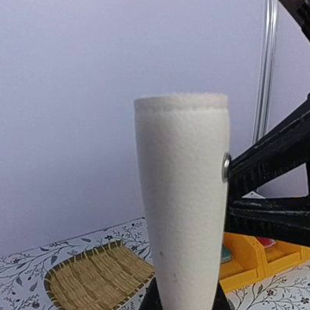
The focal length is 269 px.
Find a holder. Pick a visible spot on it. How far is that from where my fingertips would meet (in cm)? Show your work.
Where the fingertips would meet: at (185, 288), depth ≈ 9.4 cm
Holder: at (183, 227), depth ≈ 5.3 cm
Ahead = object depth - fingertip depth = 5.3 - 9.4 = -4.1 cm
Right of the fingertips ≈ -0.1 cm
Down from the fingertips ≈ -3.7 cm
Distance = √(ahead² + right² + down²) = √((-4.1)² + (-0.1)² + (-3.7)²) = 5.5 cm
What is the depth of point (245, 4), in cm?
69.1
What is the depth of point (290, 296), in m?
0.463
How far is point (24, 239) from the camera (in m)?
0.531
